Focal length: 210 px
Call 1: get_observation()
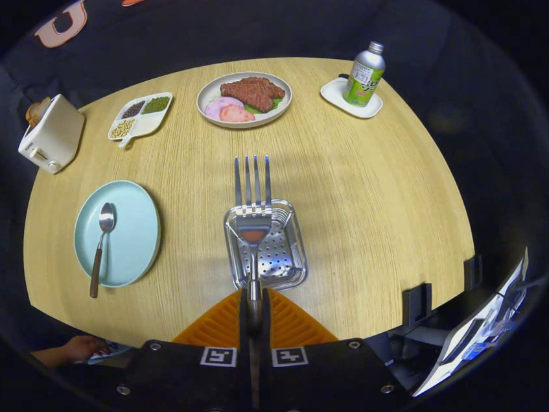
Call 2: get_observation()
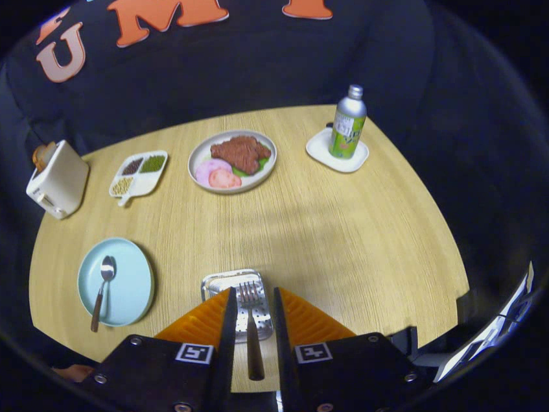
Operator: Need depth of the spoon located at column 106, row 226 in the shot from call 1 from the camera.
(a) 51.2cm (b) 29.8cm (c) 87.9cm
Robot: b
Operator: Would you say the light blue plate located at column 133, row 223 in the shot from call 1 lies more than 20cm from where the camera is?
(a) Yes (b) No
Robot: a
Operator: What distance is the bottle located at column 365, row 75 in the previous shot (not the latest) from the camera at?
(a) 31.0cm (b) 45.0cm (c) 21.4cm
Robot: a
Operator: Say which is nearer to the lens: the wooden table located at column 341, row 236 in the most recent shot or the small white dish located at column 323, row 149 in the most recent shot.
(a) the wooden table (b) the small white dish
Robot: a
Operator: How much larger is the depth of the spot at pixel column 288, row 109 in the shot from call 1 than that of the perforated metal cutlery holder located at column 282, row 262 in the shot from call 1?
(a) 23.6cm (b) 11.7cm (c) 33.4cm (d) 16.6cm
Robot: b
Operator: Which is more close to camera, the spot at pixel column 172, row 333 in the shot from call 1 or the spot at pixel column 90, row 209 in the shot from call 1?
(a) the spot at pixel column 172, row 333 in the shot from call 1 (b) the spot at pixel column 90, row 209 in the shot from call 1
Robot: a
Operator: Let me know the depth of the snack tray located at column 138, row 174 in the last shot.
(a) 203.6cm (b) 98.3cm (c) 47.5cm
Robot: c
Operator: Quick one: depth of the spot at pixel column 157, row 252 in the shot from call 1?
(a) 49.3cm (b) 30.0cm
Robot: b
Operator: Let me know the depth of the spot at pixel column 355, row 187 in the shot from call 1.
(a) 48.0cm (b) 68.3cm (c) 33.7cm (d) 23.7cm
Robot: c
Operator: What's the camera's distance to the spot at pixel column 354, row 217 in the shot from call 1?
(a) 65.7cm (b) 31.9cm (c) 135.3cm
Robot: b
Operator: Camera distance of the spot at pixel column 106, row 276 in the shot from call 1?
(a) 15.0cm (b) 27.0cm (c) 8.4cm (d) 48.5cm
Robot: b
